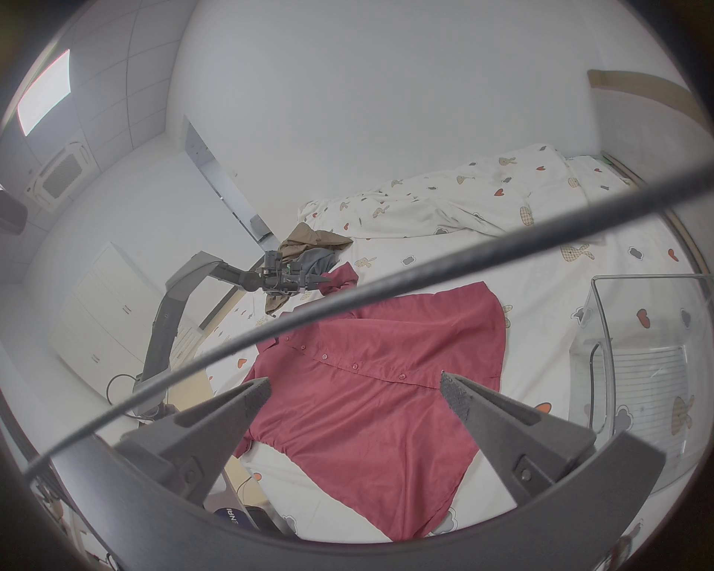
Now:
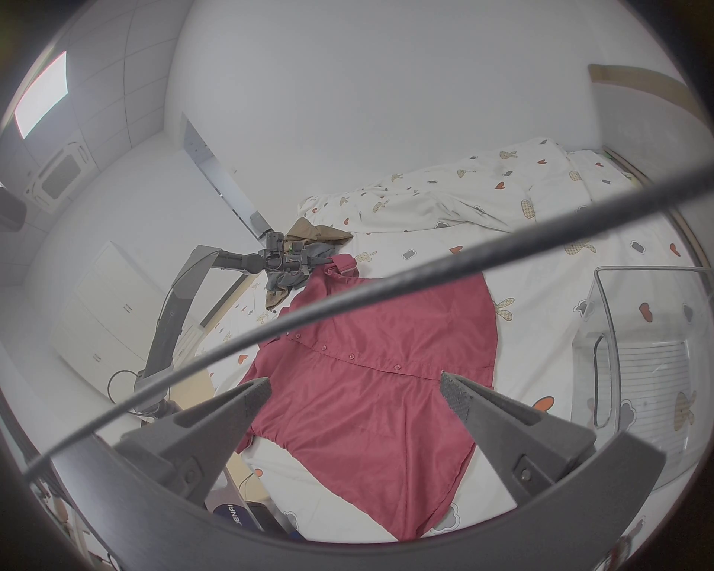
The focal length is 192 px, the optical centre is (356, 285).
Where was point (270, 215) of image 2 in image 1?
[270, 218]
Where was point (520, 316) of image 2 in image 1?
[518, 323]
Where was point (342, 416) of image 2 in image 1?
[341, 421]
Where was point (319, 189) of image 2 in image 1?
[320, 193]
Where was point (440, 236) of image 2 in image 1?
[439, 243]
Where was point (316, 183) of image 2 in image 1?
[316, 187]
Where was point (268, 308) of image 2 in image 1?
[267, 312]
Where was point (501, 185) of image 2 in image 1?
[500, 192]
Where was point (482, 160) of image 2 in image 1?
[481, 166]
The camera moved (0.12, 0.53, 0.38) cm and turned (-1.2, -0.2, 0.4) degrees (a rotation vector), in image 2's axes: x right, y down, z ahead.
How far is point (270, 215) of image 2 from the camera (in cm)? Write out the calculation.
Same point in image 1: (270, 218)
Lens distortion: too large to triangulate
Estimated depth ~ 204.2 cm
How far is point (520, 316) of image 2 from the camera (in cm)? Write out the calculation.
Same point in image 1: (518, 323)
Lens distortion: too large to triangulate
Estimated depth ~ 27.3 cm
